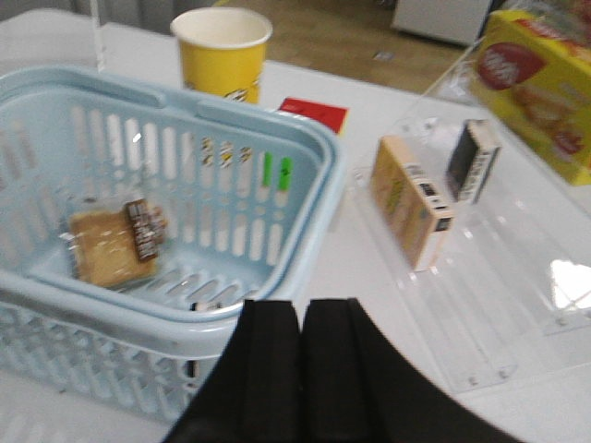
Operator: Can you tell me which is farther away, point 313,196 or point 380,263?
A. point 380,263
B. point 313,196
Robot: A. point 380,263
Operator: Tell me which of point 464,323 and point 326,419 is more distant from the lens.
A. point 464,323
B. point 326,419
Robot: A. point 464,323
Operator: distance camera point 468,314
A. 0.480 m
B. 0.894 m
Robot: A. 0.480 m
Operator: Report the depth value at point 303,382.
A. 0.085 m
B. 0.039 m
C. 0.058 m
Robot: A. 0.085 m
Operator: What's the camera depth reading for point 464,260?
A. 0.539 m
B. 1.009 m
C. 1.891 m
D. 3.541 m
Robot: A. 0.539 m
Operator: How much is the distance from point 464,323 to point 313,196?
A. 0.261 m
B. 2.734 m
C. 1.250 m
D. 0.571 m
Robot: A. 0.261 m
